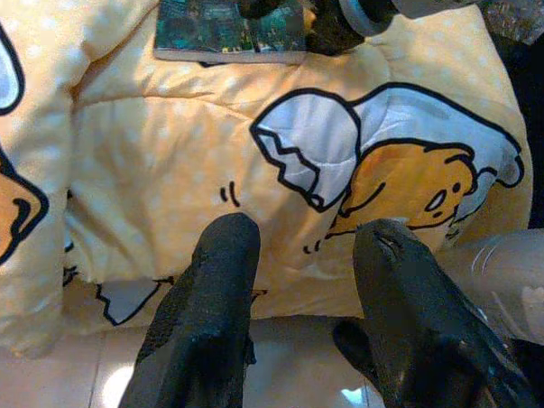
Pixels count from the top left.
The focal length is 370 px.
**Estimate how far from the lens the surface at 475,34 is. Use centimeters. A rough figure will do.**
37 centimetres

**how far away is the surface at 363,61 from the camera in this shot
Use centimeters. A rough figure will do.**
34 centimetres

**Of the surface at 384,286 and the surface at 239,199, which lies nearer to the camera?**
The surface at 384,286

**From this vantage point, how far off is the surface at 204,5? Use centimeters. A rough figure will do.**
36 centimetres

